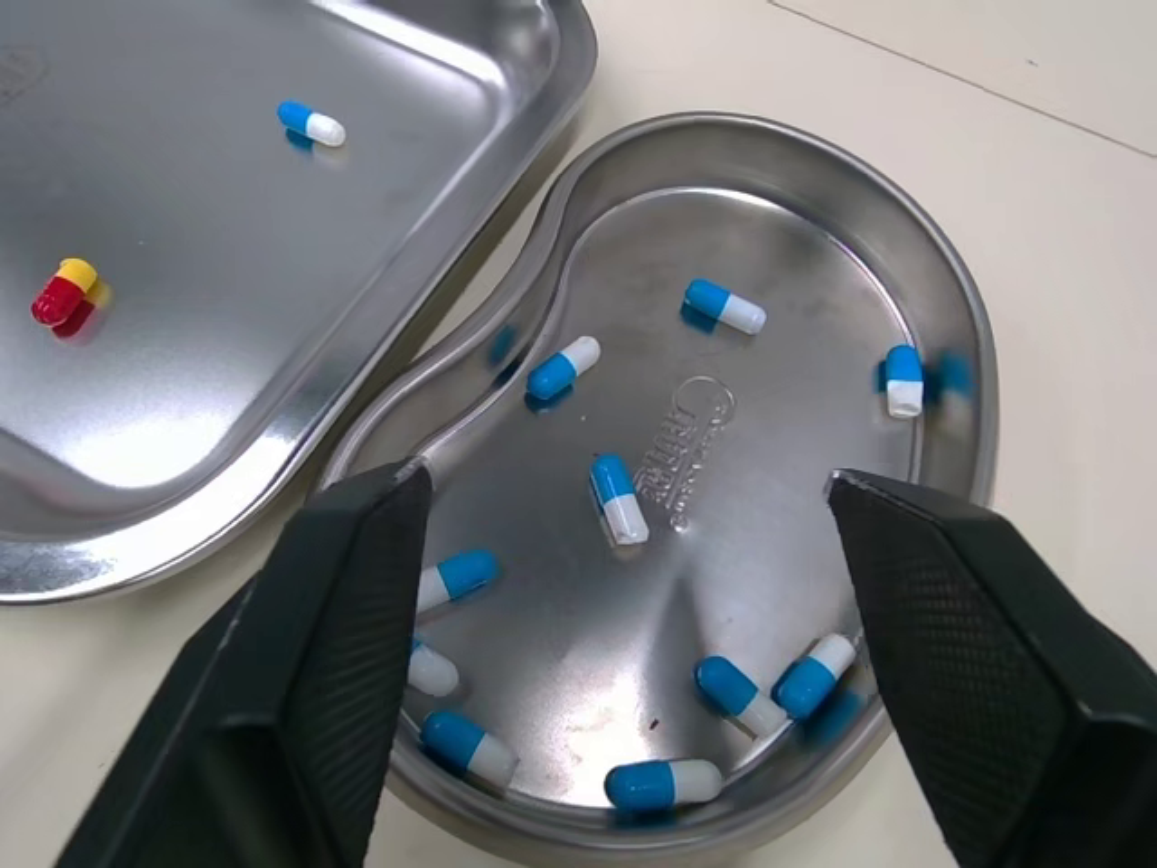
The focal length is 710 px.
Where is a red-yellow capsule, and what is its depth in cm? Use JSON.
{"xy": [75, 279], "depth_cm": 16.9}
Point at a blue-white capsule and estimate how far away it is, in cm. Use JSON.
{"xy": [657, 785], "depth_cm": 12.7}
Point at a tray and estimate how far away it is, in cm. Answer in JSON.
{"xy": [575, 651], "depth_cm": 14.8}
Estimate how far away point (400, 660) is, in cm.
8.4
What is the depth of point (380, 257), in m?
0.19
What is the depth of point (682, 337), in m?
0.19
